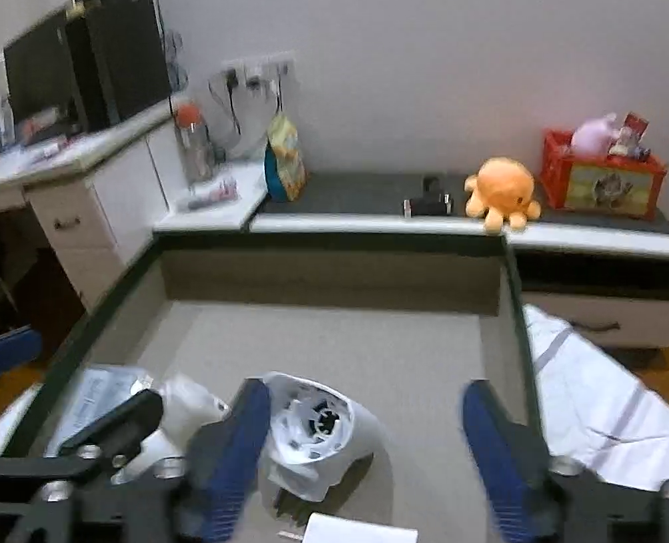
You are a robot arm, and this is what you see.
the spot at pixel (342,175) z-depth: 49in
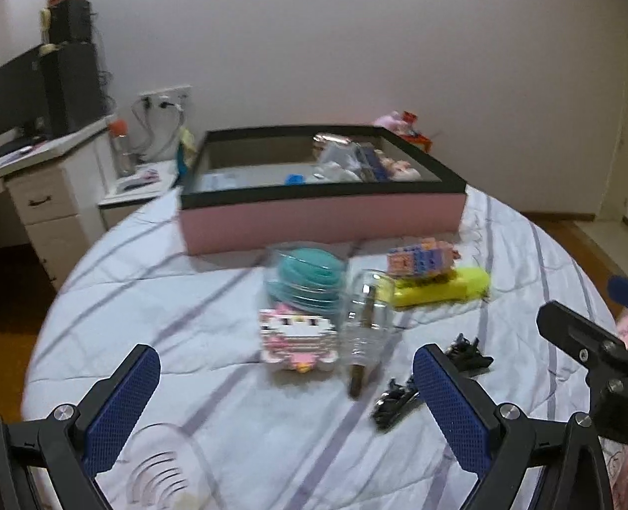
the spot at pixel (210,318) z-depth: 8in
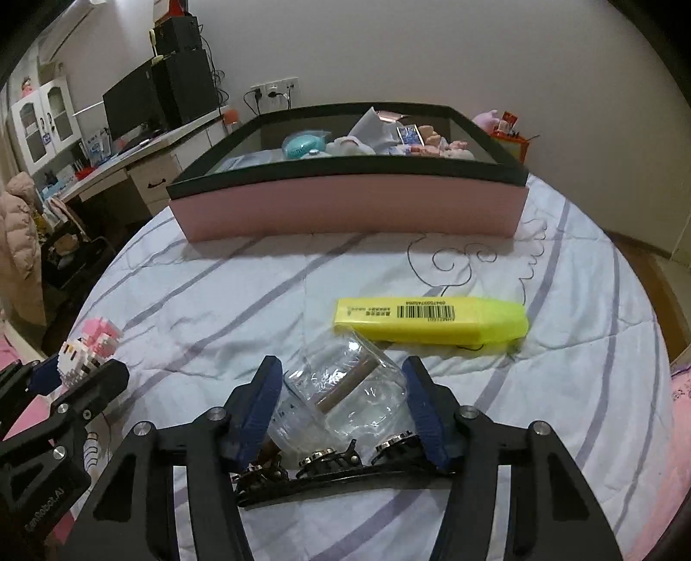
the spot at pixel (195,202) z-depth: 7in
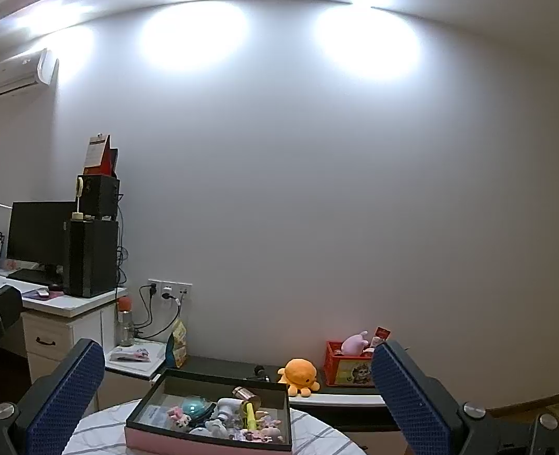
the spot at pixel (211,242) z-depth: 63in
